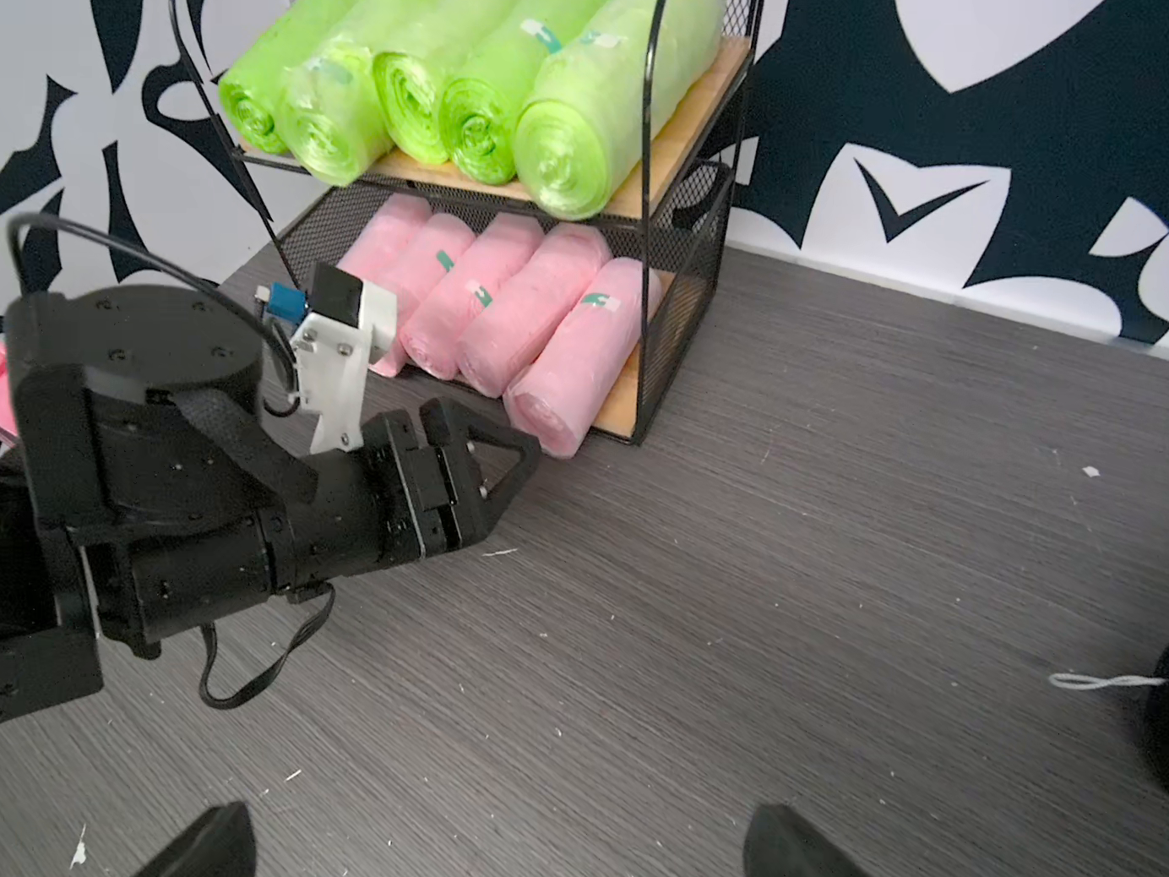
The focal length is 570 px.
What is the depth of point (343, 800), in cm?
31.7
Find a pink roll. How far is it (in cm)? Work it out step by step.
Pixel: (552, 400)
Endpoints: (556, 329), (617, 376)
Size in the image = √((617 - 556)² + (376 - 329)²) = 77 px
Real size ≈ 5.1 cm
Distance = focal length · real size / size in the image = 570 · 5.1 / 77 = 37.8 cm
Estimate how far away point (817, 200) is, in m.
0.458
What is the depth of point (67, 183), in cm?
51.1
